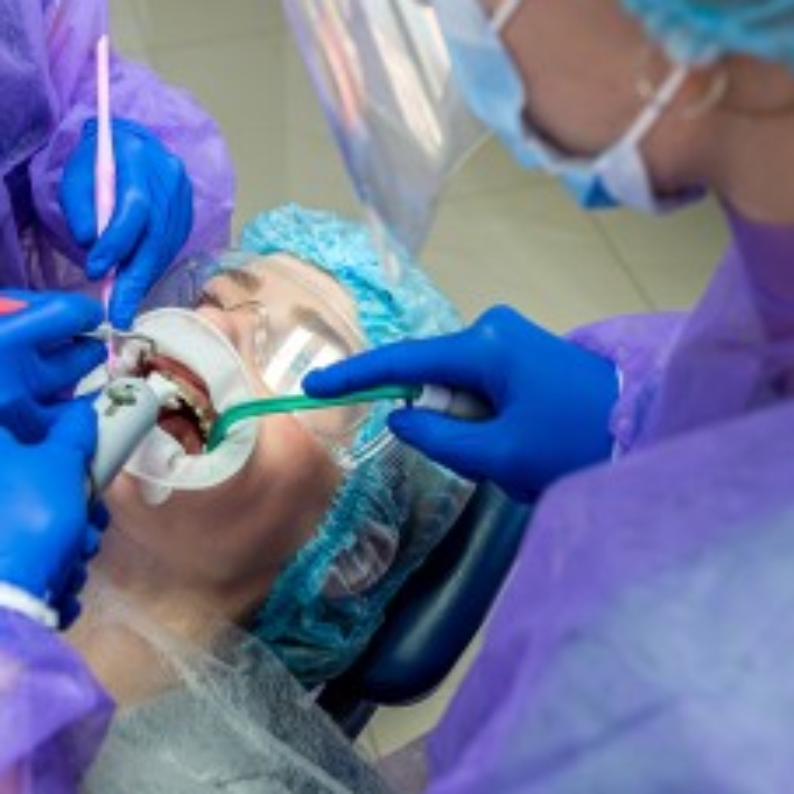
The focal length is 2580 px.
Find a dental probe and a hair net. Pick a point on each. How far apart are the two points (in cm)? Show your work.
Dental probe: pixel (355, 397), depth: about 124.8 cm
Hair net: pixel (379, 484), depth: about 133.8 cm
Gap across the image: about 5.1 cm
Depth gap = 133.8 - 124.8 = 9.0 cm
Straight-line distance = sqrt(gap across the image^2 + depth gap^2) = sqrt(5.1^2 + 9.0^2) = 10.3 cm
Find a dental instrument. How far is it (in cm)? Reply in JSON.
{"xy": [103, 166], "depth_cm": 135.7}
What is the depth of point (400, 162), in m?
1.020
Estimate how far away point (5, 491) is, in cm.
108.4
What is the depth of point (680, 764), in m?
0.865
